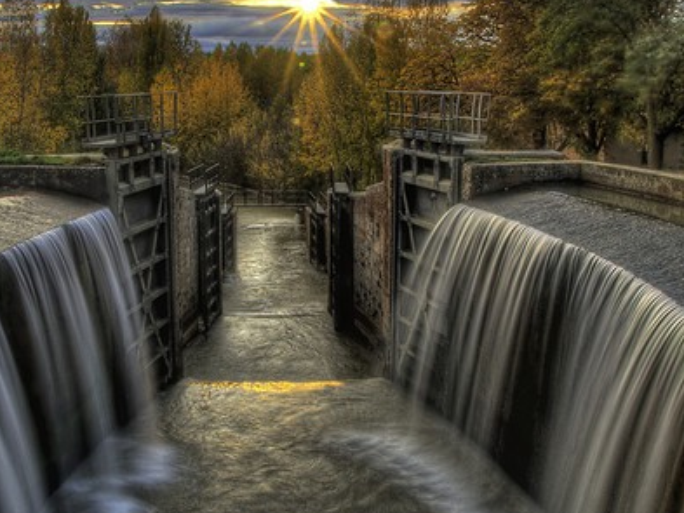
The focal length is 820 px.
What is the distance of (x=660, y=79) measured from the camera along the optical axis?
2600 centimetres

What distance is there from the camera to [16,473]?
978 cm

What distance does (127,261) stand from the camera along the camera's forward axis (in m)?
15.7

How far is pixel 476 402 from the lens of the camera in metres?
14.2

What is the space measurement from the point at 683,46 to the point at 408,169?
1099 centimetres

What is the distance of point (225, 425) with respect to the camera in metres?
15.0

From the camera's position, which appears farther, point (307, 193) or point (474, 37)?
point (307, 193)

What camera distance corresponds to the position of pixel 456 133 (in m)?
17.9

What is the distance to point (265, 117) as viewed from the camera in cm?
6902

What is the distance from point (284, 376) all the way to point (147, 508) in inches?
356

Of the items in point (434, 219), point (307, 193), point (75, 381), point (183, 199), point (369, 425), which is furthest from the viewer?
point (307, 193)

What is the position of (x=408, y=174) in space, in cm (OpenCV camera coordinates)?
(154, -193, 1950)

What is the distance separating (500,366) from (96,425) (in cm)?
676

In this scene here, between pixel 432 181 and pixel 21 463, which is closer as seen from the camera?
pixel 21 463

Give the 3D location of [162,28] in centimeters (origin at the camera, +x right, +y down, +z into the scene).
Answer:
(-1692, -2155, 7577)

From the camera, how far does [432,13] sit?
43.5 meters

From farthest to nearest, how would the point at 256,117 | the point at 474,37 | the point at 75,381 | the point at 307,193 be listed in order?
the point at 256,117 → the point at 307,193 → the point at 474,37 → the point at 75,381

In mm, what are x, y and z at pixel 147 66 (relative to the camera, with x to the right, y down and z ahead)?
(-18099, -17636, 74520)

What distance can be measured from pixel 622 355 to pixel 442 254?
24.3ft

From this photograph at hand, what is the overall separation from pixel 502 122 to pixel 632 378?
29.5 meters

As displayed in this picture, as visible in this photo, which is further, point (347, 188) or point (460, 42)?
point (460, 42)

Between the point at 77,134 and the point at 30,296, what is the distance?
47310mm

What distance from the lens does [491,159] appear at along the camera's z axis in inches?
771
